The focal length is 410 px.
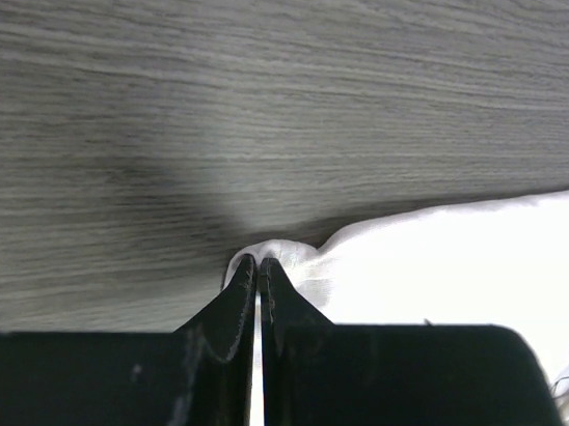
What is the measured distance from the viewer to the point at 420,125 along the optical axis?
166mm

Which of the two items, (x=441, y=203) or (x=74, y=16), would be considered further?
(x=441, y=203)

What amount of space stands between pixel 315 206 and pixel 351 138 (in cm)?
2.9

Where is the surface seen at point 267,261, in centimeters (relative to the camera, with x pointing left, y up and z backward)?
(0.6, -1.6, -13.3)

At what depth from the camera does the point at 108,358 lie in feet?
0.10

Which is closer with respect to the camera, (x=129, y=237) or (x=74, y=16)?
(x=74, y=16)

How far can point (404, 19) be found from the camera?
0.464ft

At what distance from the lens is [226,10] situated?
113 millimetres

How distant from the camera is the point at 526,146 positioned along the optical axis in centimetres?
20.7

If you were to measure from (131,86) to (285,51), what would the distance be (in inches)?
1.88

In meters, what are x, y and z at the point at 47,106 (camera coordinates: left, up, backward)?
(0.061, 0.027, -0.101)

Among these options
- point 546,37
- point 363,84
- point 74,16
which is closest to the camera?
point 74,16

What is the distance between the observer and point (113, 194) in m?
0.12

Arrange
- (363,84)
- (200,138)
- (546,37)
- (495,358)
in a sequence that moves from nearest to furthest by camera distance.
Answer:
(495,358) → (200,138) → (363,84) → (546,37)

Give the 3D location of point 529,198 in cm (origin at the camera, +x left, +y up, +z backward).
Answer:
(-13.3, 0.8, -22.5)

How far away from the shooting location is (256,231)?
0.15 meters

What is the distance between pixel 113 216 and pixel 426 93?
124 millimetres

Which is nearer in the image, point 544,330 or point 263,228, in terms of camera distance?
point 263,228

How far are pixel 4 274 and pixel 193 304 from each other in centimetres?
6.1

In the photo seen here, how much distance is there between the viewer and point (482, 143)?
0.621 ft

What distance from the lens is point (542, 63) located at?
0.612 ft

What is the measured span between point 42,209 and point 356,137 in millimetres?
107

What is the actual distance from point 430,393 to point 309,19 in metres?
0.12
